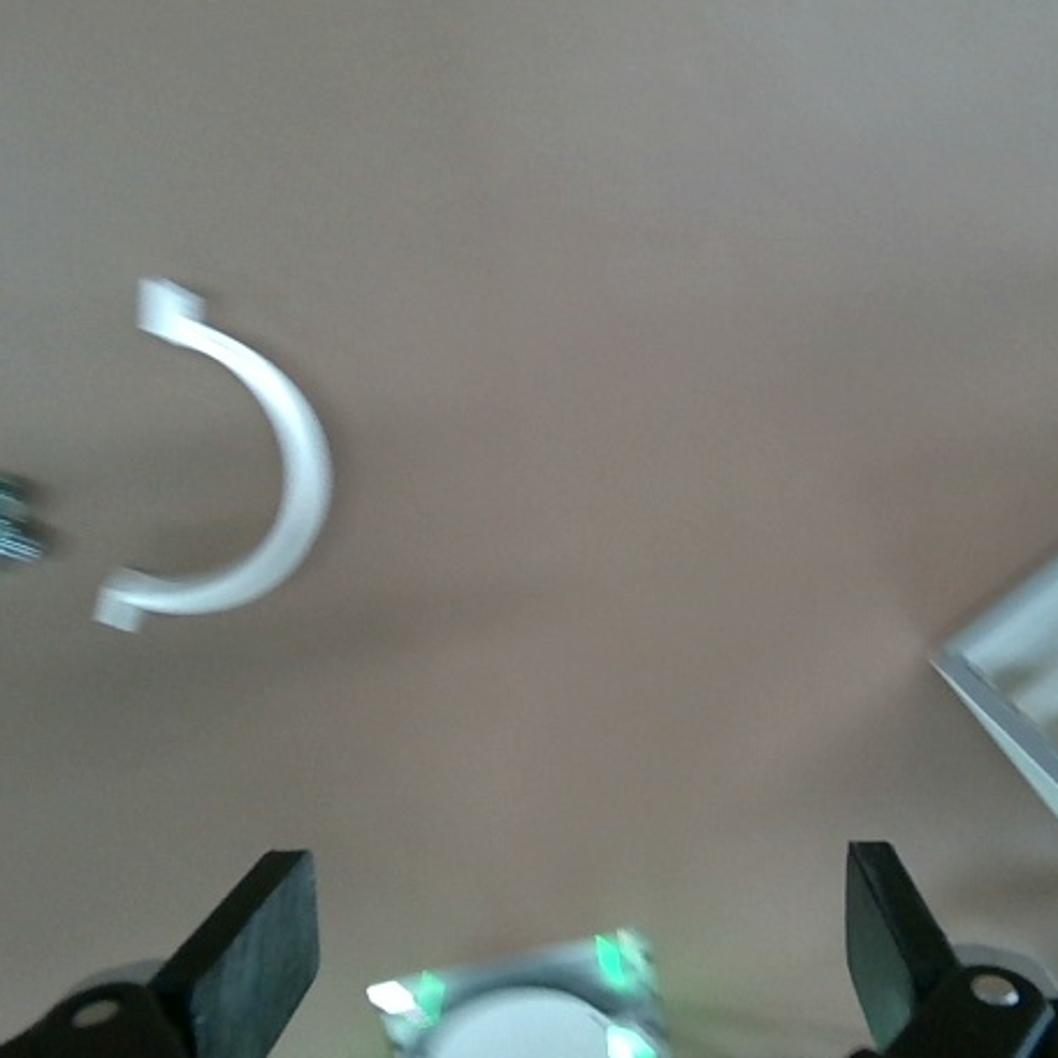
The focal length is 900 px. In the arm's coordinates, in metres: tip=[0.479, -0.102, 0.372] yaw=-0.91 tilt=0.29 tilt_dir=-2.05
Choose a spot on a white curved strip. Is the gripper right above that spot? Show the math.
White curved strip: pixel (133, 597)
Where the gripper would land: (541, 413)
Gap right in the picture: about -0.235 m
Gap up in the picture: about -0.089 m
Picture right, in the arm's axes = (cos(yaw), sin(yaw)) = (cos(-0.91), sin(-0.91)) = (0.614, -0.790)
Picture up, in the arm's axes = (-sin(yaw), cos(yaw)) = (0.790, 0.614)
Move = gap right * picture right + gap up * picture up = -0.235 * (0.614, -0.790) + (-0.089) * (0.790, 0.614) = (-0.215, 0.131) m
New position = tip + move = (0.479, -0.102) + (-0.215, 0.131) = (0.264, 0.029) m
Distance to move = sqrt((-0.215)^2 + 0.131^2) = 0.252 m
Lined up (within 0.02 m)? 0.252 >= 0.02, so no
